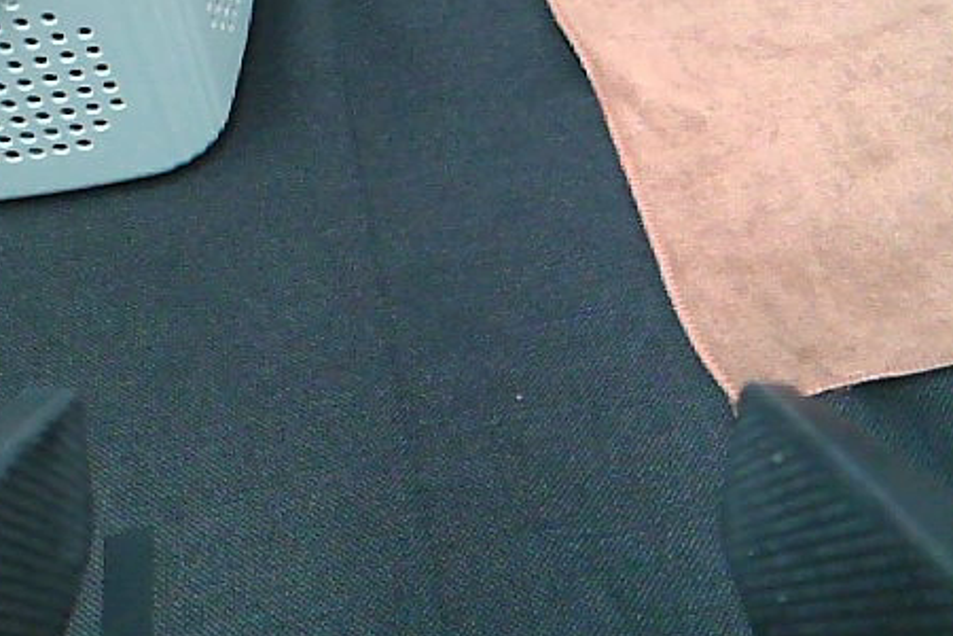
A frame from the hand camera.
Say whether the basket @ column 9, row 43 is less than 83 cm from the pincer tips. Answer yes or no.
Yes.

